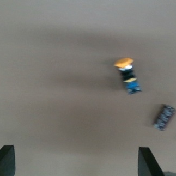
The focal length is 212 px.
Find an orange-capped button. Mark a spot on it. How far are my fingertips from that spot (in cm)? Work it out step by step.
Where the fingertips would meet: pixel (78, 152), depth ≈ 16.4 cm
Orange-capped button: pixel (126, 72), depth ≈ 47.4 cm
Ahead = object depth − fingertip depth = 47.4 − 16.4 = 31.0 cm
Right of the fingertips ≈ 8.8 cm
Down from the fingertips ≈ -6.7 cm
Distance = √(ahead² + right² + down²) = √(31.0² + 8.8² + (-6.7)²) = 32.9 cm
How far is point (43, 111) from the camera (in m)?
0.534
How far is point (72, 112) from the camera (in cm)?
53.5
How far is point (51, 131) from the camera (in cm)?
55.2
